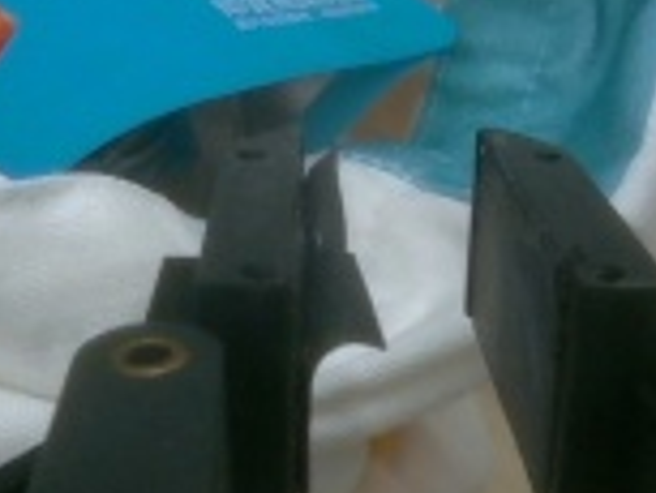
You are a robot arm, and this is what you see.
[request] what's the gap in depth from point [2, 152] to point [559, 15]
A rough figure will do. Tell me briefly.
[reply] Looks like 4 cm.
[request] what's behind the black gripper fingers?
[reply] white and teal fabric is behind them, along with a bright blue item at the top left.
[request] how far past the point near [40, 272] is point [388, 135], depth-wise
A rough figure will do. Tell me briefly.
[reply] by 8 cm
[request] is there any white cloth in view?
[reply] yes, there's rumpled white cloth behind the gripper.
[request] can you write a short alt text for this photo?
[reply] a blurry close-up of dark gripper parts in front of rumpled fabric and a bright item with pale print.
